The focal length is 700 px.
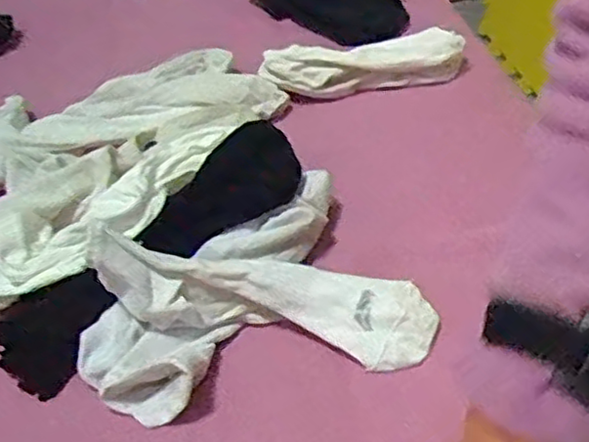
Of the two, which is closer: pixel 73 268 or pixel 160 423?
pixel 160 423

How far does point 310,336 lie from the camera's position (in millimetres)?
483

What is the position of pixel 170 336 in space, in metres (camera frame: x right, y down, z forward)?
(-0.085, 0.080, 0.480)

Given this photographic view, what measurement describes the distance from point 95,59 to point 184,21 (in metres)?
0.133

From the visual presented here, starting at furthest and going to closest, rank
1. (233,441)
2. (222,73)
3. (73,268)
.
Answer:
(222,73)
(73,268)
(233,441)

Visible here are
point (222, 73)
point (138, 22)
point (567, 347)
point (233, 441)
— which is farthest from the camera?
point (138, 22)

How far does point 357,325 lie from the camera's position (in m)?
0.475

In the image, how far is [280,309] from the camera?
18.98 inches

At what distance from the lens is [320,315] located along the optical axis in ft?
1.554

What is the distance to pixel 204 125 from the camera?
609 millimetres

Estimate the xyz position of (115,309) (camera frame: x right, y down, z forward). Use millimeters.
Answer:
(-127, 63, 497)

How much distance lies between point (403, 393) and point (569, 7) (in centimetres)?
26.0

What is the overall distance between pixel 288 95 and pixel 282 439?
34.8 centimetres

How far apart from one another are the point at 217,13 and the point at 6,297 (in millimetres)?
583

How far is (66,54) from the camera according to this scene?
32.95 inches

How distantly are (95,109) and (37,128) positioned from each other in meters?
0.057

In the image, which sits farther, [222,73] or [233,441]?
[222,73]

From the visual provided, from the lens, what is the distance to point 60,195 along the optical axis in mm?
560

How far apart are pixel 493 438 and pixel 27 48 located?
0.708m

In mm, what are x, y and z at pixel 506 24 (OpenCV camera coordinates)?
(484, -447, 1616)

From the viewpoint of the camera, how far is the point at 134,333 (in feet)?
1.573

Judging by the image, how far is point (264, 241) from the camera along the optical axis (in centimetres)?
52.6

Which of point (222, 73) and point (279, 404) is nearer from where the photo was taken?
point (279, 404)
